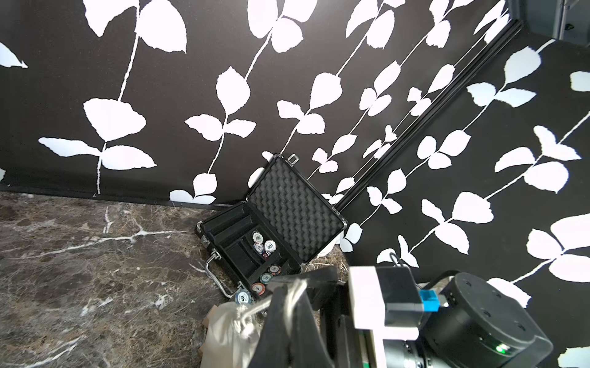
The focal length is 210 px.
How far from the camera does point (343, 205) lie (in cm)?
104.9

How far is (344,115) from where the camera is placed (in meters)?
0.672

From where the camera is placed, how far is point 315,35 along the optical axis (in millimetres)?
469

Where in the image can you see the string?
(255, 308)

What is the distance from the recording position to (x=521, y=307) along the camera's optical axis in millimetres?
181

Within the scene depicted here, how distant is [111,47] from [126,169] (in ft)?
0.879

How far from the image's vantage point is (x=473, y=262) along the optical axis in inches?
25.86

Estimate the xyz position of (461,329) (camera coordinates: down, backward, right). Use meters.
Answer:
(0.116, -0.169, 0.140)

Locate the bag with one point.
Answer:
(229, 337)

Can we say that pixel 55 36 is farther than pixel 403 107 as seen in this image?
No

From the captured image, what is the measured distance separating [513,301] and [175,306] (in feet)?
1.757

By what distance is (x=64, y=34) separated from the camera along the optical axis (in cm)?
32.5

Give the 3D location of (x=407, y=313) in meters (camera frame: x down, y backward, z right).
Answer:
(0.083, -0.136, 0.078)

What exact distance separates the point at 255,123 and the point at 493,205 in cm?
76.6

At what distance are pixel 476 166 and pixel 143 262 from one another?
0.999m

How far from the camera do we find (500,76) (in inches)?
26.63

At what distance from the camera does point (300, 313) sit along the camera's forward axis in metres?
0.074

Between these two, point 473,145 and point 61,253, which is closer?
point 61,253

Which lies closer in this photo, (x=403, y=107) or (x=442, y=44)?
(x=442, y=44)
